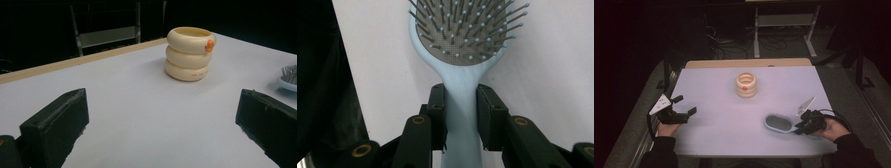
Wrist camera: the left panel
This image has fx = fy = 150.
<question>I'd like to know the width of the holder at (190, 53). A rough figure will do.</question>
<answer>It's about 10 cm across.</answer>
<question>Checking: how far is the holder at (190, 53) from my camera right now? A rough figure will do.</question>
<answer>The holder at (190, 53) sits about 30 cm away.</answer>
